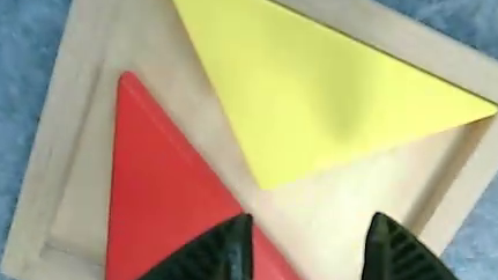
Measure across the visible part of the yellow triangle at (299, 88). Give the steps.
True size ≈ 4.6 cm
Edges: (257, 182), (327, 27)
Size in pixels = sqrt((327 - 257)^2 + (182 - 27)^2) = 170 px
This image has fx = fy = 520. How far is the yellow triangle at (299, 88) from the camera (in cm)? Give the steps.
Distance = focal length * true size / size in pixels = 520 * 4.6 / 170 = 14.1 cm
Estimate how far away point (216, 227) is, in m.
0.11
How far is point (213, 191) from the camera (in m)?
0.15
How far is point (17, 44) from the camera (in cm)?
14.2
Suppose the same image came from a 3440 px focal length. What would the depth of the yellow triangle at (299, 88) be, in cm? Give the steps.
Distance = focal length * true size / size in pixels = 3440 * 4.6 / 170 = 93.1 cm
